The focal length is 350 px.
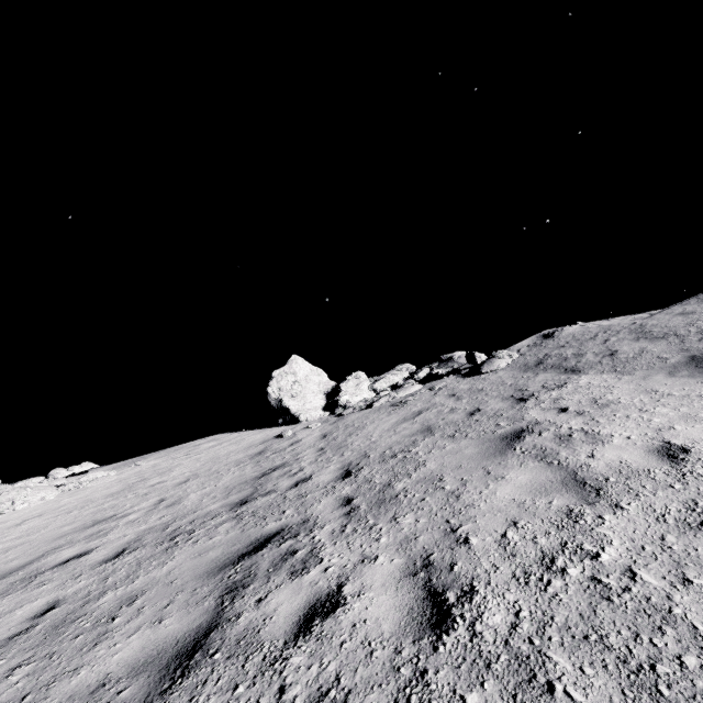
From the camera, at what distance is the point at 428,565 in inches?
129

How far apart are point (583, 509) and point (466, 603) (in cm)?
160

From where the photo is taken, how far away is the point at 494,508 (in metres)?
3.84

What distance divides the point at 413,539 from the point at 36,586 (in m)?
5.98

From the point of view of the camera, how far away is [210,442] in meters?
15.5

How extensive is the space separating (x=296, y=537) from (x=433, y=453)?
282 centimetres

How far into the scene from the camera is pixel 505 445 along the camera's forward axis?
5480 mm

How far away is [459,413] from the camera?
8.43m

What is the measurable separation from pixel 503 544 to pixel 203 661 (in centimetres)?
272

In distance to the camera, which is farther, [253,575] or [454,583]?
[253,575]

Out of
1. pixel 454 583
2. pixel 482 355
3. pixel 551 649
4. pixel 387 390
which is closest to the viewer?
pixel 551 649

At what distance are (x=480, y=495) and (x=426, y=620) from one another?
6.14 feet

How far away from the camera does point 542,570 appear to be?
9.12ft

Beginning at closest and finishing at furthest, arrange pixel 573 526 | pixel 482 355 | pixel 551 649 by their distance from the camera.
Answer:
pixel 551 649 < pixel 573 526 < pixel 482 355

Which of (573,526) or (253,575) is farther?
(253,575)

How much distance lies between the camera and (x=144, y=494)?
959cm

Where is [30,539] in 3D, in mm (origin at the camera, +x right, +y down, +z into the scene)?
(-7230, 4239, 7910)

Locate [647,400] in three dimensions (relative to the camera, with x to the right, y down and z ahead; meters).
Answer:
(4.76, 0.79, 5.66)

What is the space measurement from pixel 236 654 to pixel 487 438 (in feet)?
15.4

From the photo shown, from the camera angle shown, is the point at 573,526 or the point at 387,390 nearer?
the point at 573,526

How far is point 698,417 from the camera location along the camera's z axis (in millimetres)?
4590

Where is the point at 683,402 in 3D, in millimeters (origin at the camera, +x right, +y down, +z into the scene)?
(4908, 754, 5191)

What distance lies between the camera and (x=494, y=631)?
2.37 m
